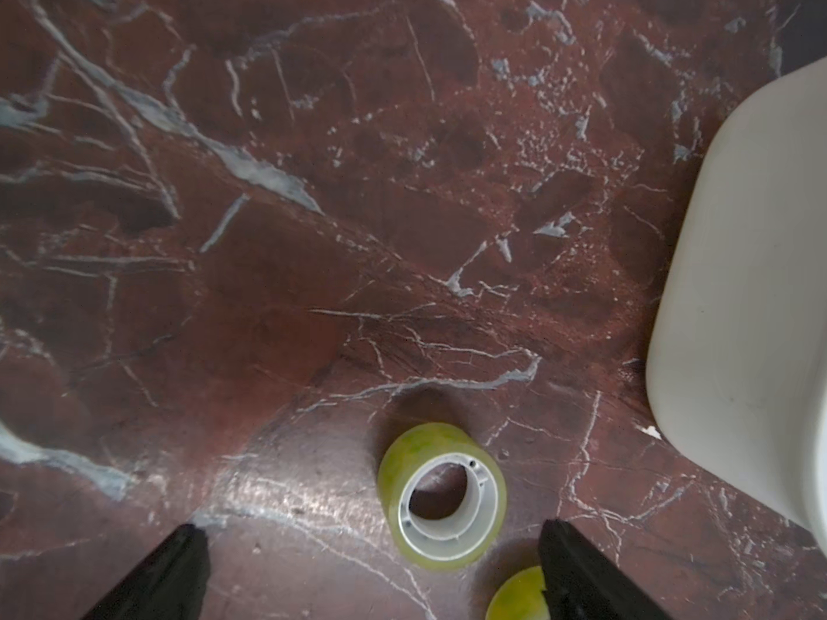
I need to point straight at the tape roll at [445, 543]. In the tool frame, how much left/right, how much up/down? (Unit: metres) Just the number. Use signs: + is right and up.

(0.025, -0.041)

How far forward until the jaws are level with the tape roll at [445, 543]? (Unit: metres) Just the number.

0.027

